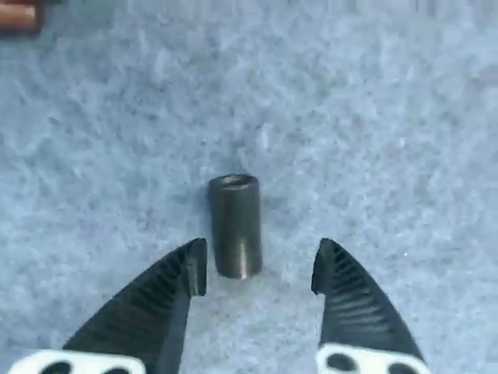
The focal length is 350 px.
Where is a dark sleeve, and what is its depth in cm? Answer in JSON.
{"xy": [235, 226], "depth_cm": 12.6}
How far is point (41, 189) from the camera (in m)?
0.134
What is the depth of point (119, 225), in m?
0.138
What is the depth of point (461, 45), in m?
0.122
